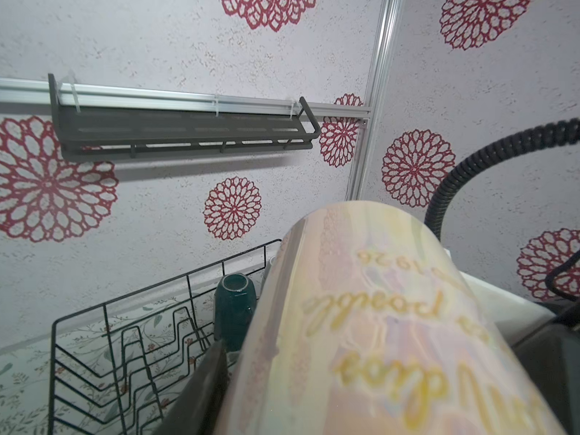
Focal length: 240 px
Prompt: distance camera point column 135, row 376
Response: 15.4 inches

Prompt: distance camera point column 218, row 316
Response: 16.2 inches

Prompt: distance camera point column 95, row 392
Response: 14.3 inches

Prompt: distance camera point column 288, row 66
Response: 22.2 inches

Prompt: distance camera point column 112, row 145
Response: 14.4 inches

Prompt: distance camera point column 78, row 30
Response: 13.2 inches

